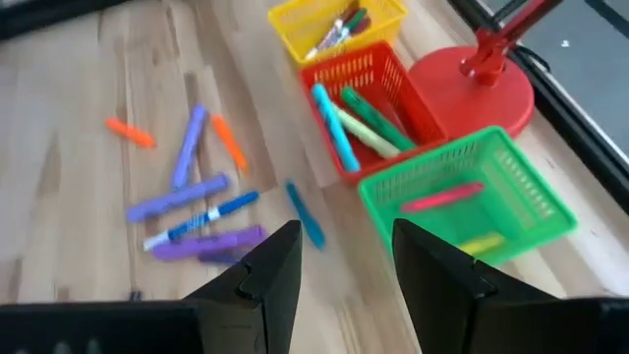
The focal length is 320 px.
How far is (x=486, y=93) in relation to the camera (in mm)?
358

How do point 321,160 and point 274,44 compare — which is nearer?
point 321,160

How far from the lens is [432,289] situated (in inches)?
2.95

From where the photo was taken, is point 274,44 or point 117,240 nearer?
point 117,240

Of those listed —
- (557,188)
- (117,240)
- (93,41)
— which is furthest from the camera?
(93,41)

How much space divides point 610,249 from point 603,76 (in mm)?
1534

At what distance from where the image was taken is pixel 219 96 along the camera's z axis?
1.446 ft

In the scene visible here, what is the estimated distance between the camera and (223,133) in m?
0.403

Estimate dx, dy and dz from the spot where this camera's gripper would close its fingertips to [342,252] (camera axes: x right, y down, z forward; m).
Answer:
(0.012, 0.060, 0.219)

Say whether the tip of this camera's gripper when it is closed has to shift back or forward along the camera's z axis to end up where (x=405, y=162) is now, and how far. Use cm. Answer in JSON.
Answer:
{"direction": "forward", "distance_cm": 19.3}

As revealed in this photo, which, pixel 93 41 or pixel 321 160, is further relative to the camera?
pixel 93 41

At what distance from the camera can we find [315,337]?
0.973 ft

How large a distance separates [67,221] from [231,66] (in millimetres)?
292

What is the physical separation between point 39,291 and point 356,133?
396mm

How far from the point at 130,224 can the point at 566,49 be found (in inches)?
73.44

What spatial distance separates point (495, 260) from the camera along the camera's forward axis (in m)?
0.263

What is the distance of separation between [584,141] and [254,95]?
39.2 centimetres

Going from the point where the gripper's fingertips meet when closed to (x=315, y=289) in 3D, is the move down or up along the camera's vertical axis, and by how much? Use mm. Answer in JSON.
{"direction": "down", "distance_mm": 94}

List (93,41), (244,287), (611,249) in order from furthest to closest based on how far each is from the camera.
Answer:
(93,41), (611,249), (244,287)

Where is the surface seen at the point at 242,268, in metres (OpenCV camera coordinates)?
(-0.017, 0.020, 0.069)

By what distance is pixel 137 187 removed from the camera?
39.2cm

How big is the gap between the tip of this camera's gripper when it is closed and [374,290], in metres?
0.224

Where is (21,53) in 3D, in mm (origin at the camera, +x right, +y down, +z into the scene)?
(-511, -208, 534)

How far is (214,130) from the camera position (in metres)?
0.415

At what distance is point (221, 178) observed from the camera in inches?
14.58

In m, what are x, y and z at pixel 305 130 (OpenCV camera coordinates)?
(-0.020, -0.058, 0.399)

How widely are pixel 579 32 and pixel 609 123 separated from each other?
1.700 ft
